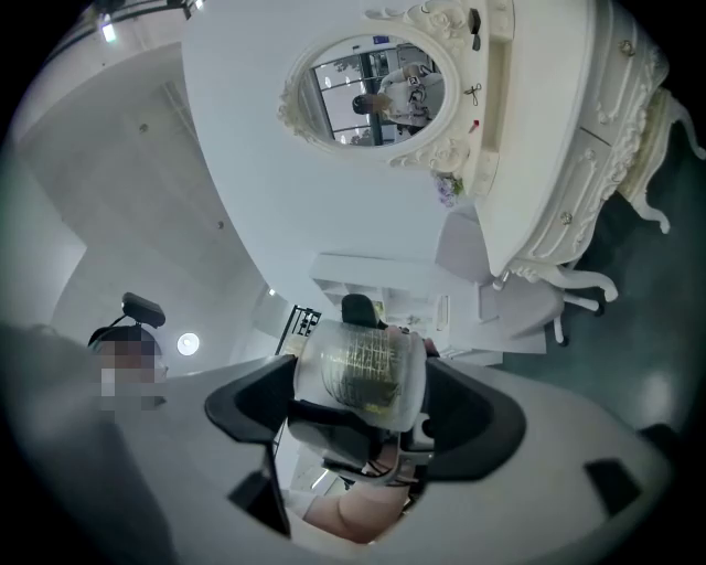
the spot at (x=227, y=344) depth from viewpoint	3.92 m
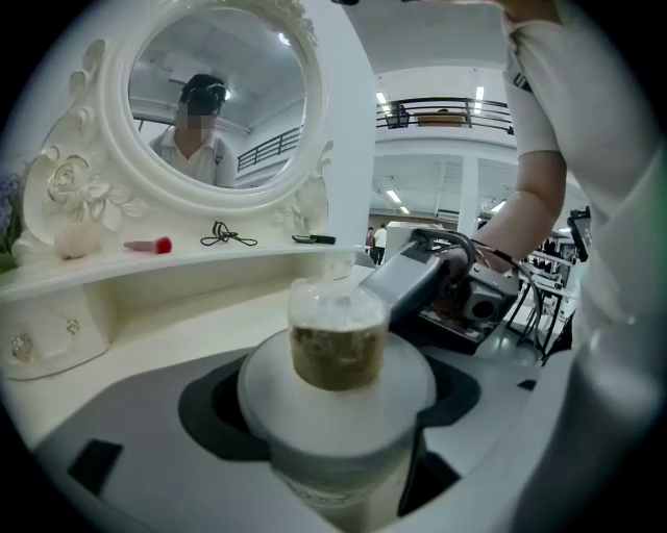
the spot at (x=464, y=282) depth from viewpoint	0.10 m
